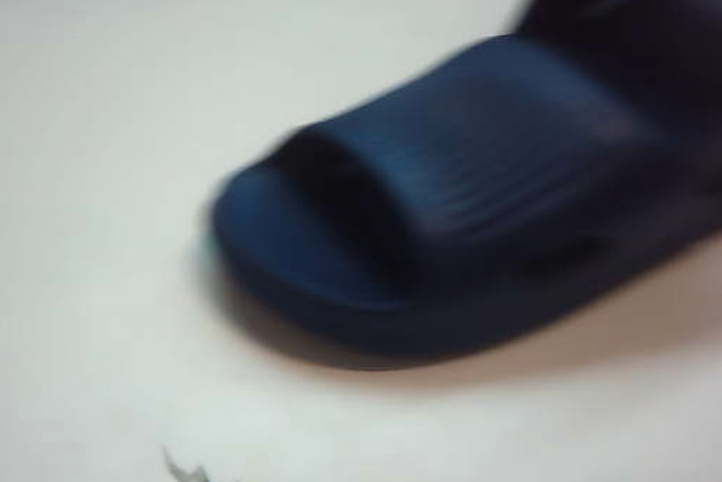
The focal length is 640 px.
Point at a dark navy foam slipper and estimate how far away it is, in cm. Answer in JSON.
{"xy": [434, 221], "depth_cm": 21.1}
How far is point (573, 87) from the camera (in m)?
0.232
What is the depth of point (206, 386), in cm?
22.3
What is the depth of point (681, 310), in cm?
24.9
